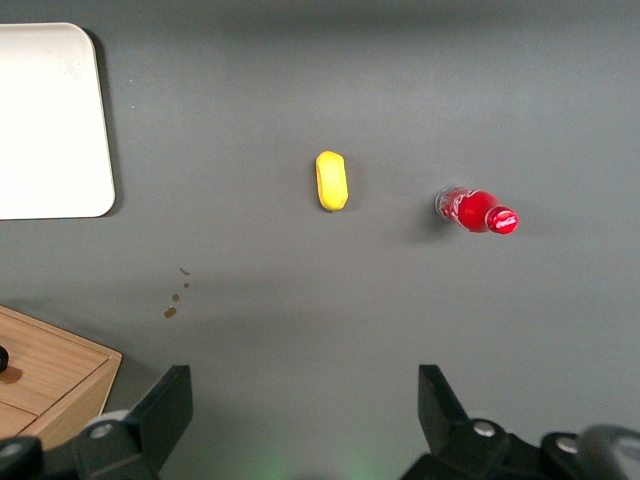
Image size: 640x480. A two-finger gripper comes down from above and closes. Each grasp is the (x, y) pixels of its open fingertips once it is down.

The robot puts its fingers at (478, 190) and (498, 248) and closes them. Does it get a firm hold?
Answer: Yes

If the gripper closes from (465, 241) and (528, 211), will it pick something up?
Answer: Yes

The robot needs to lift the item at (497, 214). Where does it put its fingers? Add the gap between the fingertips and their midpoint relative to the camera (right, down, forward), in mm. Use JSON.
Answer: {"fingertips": [[479, 238], [496, 194]], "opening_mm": 52, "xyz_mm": [183, -26, 430]}

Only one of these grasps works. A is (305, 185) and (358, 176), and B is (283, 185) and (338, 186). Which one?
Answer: A

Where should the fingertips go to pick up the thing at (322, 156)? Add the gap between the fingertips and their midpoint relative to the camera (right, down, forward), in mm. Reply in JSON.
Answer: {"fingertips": [[310, 182], [352, 178]], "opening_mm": 60, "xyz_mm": [10, -86, 554]}

